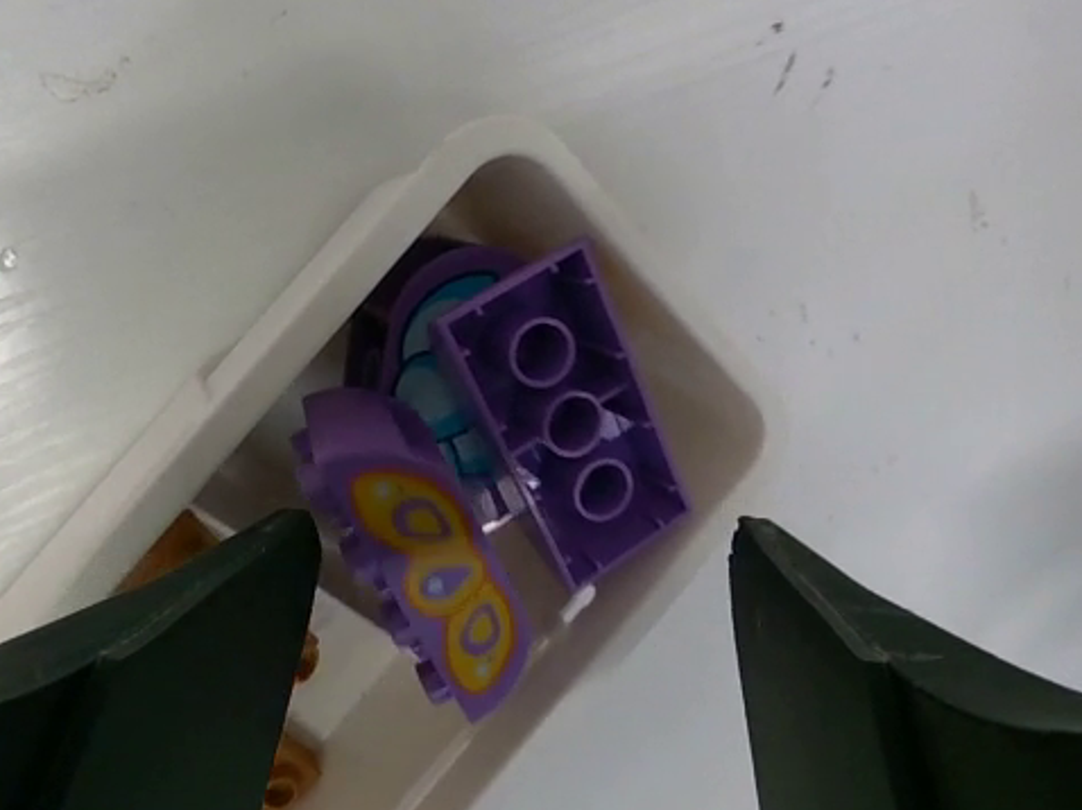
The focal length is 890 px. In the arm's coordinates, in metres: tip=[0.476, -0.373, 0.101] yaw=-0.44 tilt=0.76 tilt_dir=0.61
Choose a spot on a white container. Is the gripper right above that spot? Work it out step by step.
White container: pixel (503, 184)
Going straight down, the gripper lands at: (483, 513)
Gap right in the image ≈ 0.012 m
Gap up in the image ≈ 0.057 m
Image right, in the arm's axes = (cos(yaw), sin(yaw)) = (cos(-0.44), sin(-0.44)) = (0.905, -0.426)
Image up, in the arm's axes = (-sin(yaw), cos(yaw)) = (0.426, 0.905)
Move = gap right × image right + gap up × image up = 0.012 × (0.905, -0.426) + 0.057 × (0.426, 0.905) = (0.035, 0.046) m
Goal = tip + move = (0.476, -0.373) + (0.035, 0.046) = (0.511, -0.327) m
Distance to move = √(0.035² + 0.046²) = 0.058 m
Lined up (within 0.02 m)? 0.058 ≥ 0.02, so no
